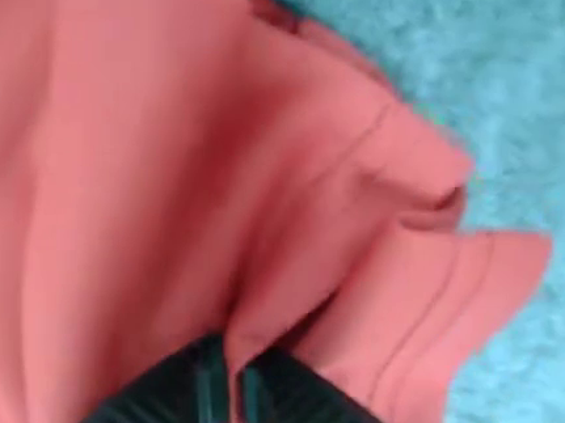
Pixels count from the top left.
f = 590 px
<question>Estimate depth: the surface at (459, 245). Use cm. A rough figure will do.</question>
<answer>11</answer>
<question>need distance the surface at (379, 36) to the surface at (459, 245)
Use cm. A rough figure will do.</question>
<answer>4</answer>
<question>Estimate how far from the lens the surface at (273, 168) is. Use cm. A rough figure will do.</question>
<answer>11</answer>
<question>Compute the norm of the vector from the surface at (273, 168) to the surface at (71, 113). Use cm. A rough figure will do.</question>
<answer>4</answer>
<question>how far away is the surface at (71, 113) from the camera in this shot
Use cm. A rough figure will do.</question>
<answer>11</answer>
